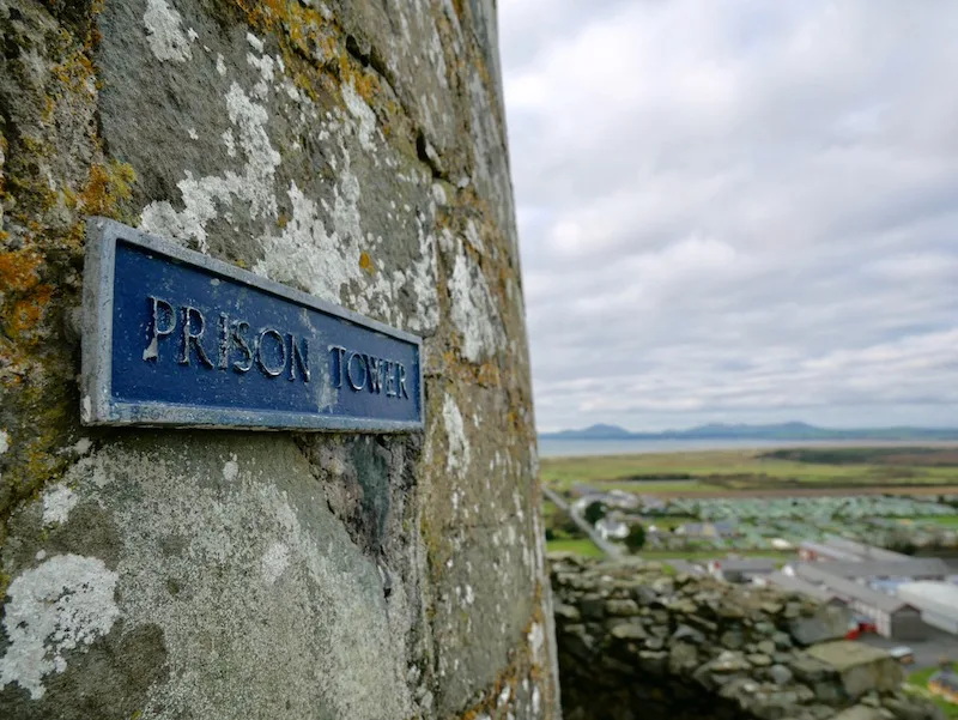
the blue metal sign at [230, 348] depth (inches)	24
